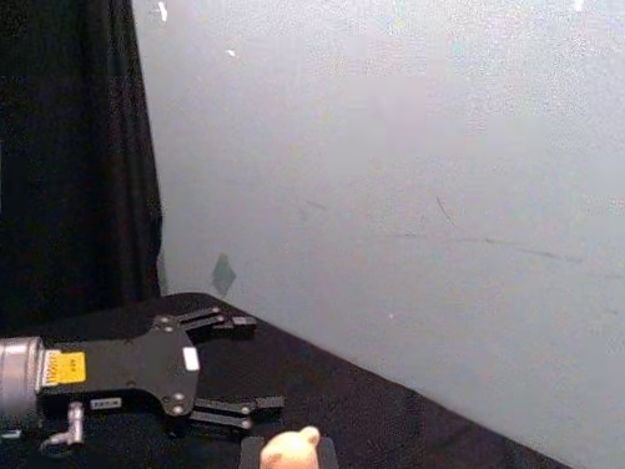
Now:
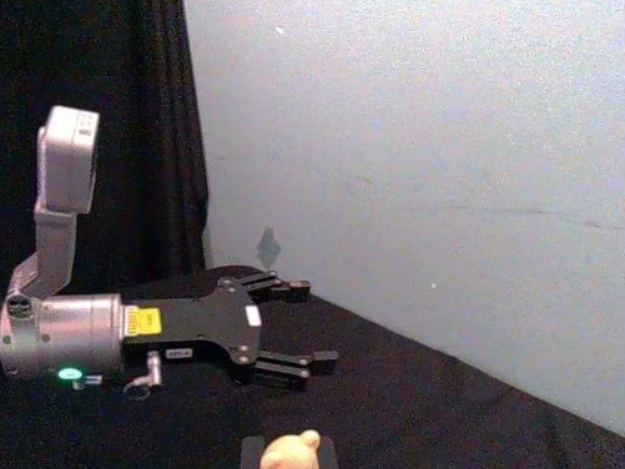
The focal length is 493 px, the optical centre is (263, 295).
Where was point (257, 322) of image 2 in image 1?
[195, 366]
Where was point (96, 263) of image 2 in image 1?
[42, 290]
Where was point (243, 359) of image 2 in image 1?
[178, 410]
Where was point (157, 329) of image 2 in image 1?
[81, 377]
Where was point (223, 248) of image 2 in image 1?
[178, 274]
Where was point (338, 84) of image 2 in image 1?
[291, 107]
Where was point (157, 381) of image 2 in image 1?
[78, 437]
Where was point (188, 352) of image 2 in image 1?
[117, 402]
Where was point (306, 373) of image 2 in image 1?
[247, 423]
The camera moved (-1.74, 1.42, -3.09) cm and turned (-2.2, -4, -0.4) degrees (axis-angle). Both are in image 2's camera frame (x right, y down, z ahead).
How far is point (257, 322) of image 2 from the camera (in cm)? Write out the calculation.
Match in image 1: (195, 366)
Lens distortion: small
With the camera's turn undone = (195, 366) rotated by (2.2, 4, 0.4) degrees = (230, 346)
Parallax in x = 230 - 257 = -27 px
Pixels from centre = 230 - 263 = -33 px
Depth = (focal length * move right - pixels from centre * move ahead) / parallax = (493 * (-1.74) - (-33) * (-3.09)) / (-27) = (-857.82 - 101.97) / (-27) = -959.79 / (-27) = 35.5 cm
